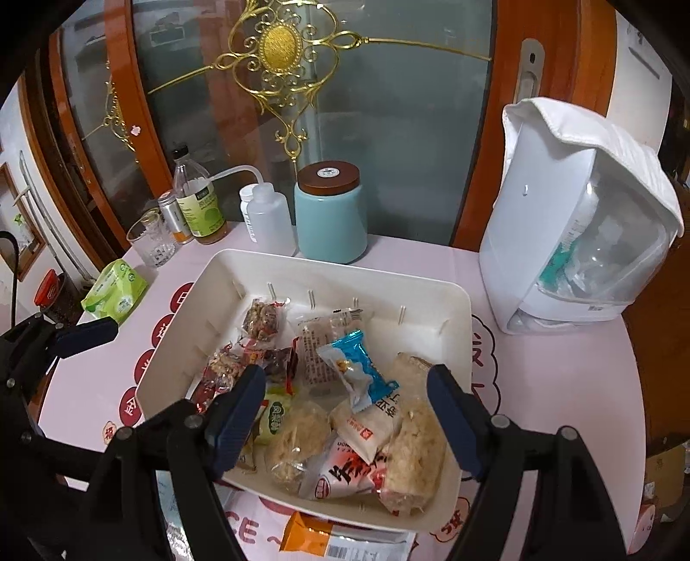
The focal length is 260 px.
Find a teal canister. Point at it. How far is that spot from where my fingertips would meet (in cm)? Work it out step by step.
Where the fingertips would meet: at (348, 369), depth ≈ 12.9 cm
Teal canister: at (329, 197), depth ≈ 31.6 cm
Ahead = object depth - fingertip depth = 31.6 - 12.9 = 18.7 cm
Right of the fingertips ≈ -2.2 cm
Down from the fingertips ≈ -16.2 cm
Straight-line distance = √(ahead² + right² + down²) = √(18.7² + (-2.2)² + (-16.2)²) = 24.8 cm
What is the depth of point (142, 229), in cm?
42.5
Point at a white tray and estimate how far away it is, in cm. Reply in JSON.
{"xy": [422, 318], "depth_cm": 31.9}
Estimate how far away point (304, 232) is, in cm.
37.5
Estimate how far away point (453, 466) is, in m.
0.17
